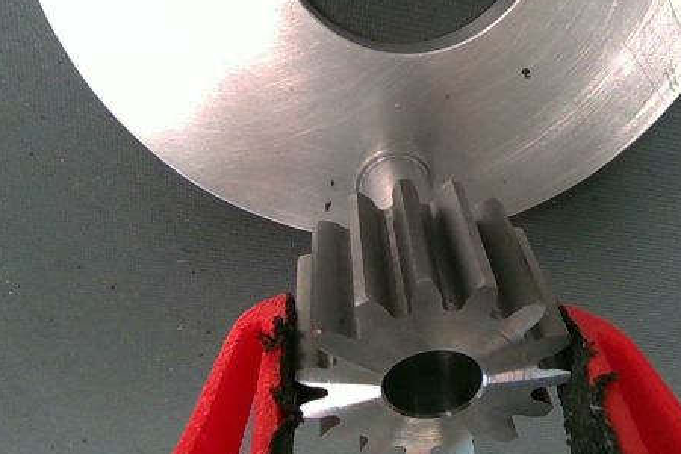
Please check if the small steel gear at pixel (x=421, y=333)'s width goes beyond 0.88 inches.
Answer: yes
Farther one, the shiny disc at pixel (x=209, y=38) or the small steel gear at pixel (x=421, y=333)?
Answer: the shiny disc
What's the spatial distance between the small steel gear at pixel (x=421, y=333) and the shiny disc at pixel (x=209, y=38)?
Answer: roughly 2.6 inches
